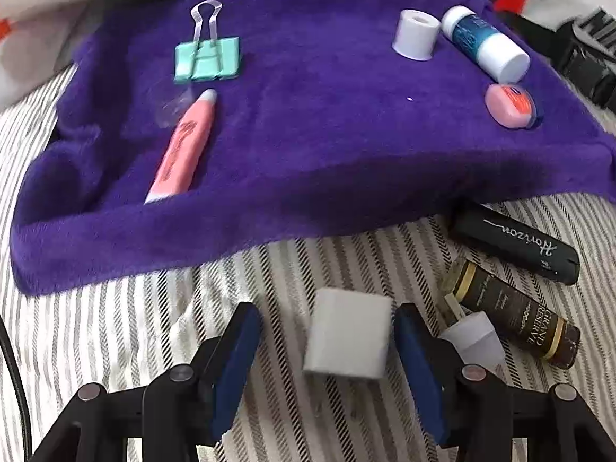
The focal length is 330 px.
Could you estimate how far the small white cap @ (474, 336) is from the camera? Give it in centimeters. 10.4 centimeters
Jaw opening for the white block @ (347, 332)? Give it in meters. 0.028 meters
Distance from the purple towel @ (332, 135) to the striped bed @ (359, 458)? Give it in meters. 0.150 meters
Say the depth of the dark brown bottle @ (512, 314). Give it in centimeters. 11.9 centimeters
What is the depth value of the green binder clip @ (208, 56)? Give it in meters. 0.177 meters
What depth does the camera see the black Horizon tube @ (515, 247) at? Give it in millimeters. 135 millimeters
